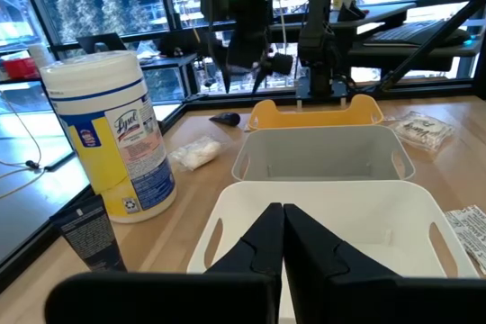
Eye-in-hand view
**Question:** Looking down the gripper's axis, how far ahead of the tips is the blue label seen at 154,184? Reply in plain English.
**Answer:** About 26.4 cm.

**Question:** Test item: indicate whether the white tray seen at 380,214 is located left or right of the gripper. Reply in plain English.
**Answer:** The answer is right.

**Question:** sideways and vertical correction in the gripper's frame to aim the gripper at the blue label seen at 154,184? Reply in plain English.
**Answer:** The gripper should go 14.6 cm to the left and 10.4 cm down.

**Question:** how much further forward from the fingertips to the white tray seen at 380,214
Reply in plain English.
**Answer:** 15.9 cm.

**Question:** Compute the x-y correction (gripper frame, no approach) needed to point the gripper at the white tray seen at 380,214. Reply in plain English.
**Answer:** To center the white tray seen at 380,214 on the tool axis, the gripper moves 11.5 cm to the right and 9.0 cm down.

